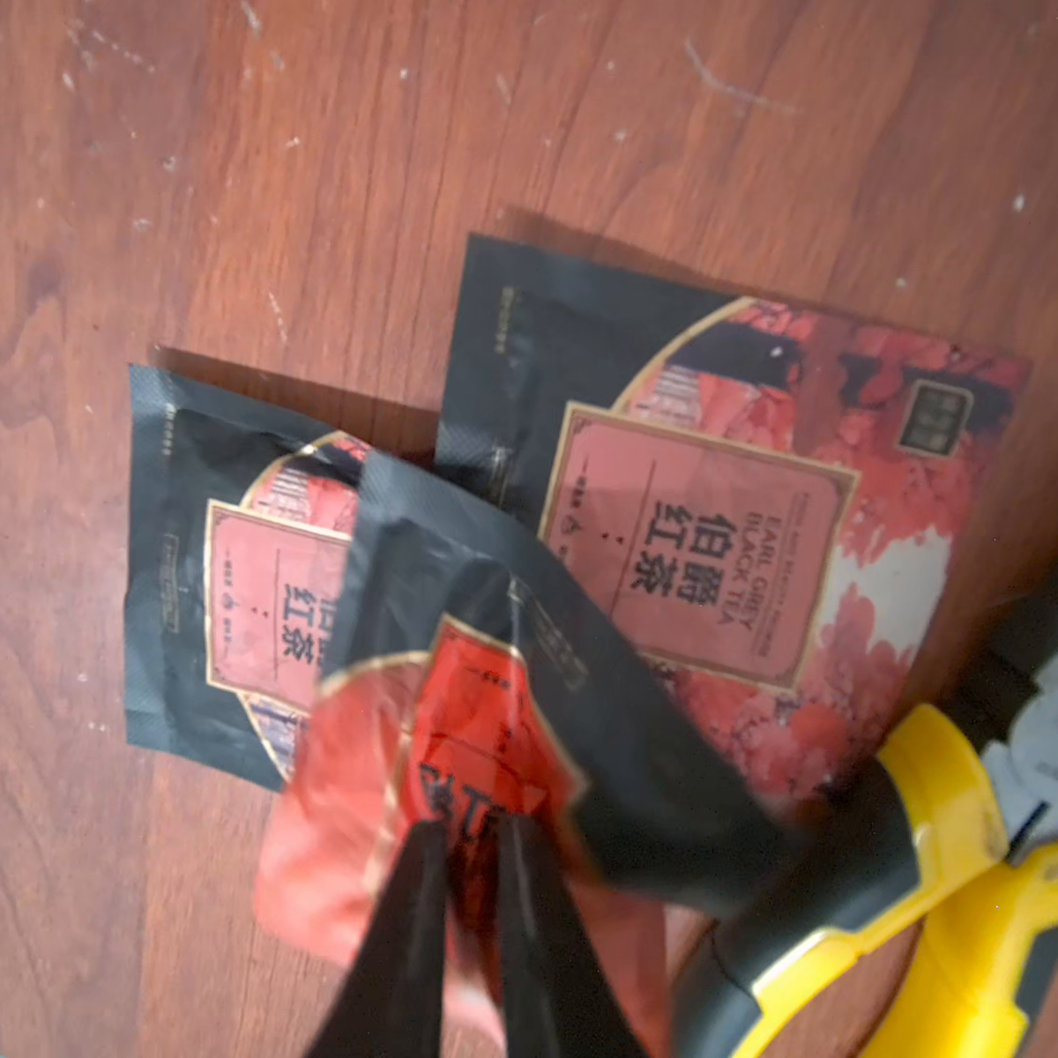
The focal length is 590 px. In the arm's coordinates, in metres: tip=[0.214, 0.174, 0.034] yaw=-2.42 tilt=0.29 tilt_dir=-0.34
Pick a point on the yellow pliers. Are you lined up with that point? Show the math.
Yellow pliers: pixel (1033, 778)
Spot straight below the gripper: (485, 860)
Gap right in the picture: about 0.083 m
Gap up in the picture: about 0.015 m
Picture right, in the arm's axes = (cos(yaw), sin(yaw)) = (cos(-2.42), sin(-2.42)) = (-0.751, -0.661)
Picture up, in the arm's axes = (-sin(yaw), cos(yaw)) = (0.661, -0.751)
Move = gap right * picture right + gap up * picture up = 0.083 * (-0.751, -0.661) + 0.015 * (0.661, -0.751) = (-0.052, -0.066) m
Goal = tip + move = (0.214, 0.174) + (-0.052, -0.066) = (0.162, 0.108) m
Length of the move = sqrt((-0.052)^2 + (-0.066)^2) = 0.084 m
Lined up (within 0.02 m)? 0.084 >= 0.02, so no
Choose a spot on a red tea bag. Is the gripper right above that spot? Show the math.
Red tea bag: pixel (484, 696)
Spot straight below the gripper: (485, 860)
Gap right in the picture: about -0.002 m
Gap up in the picture: about 0.024 m
Picture right, in the arm's axes = (cos(yaw), sin(yaw)) = (cos(-2.42), sin(-2.42)) = (-0.751, -0.661)
Picture up, in the arm's axes = (-sin(yaw), cos(yaw)) = (0.661, -0.751)
Move = gap right * picture right + gap up * picture up = -0.002 * (-0.751, -0.661) + 0.024 * (0.661, -0.751) = (0.017, -0.017) m
Goal = tip + move = (0.214, 0.174) + (0.017, -0.017) = (0.231, 0.157) m
Length of the move = sqrt(0.017^2 + (-0.017)^2) = 0.024 m
Lined up (within 0.02 m)? 0.024 >= 0.02, so no
